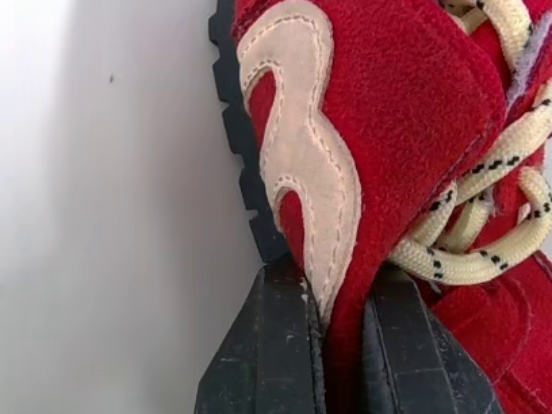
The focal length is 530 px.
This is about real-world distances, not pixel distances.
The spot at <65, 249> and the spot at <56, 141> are two centimetres apart.
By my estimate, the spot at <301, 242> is eight centimetres from the camera.
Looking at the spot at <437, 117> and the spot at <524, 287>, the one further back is the spot at <524, 287>.
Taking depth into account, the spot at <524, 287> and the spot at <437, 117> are five centimetres apart.
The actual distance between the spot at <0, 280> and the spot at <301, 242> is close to five centimetres.
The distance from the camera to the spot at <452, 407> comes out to six centimetres.
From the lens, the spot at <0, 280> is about nine centimetres away.
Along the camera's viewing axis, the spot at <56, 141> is ten centimetres out.
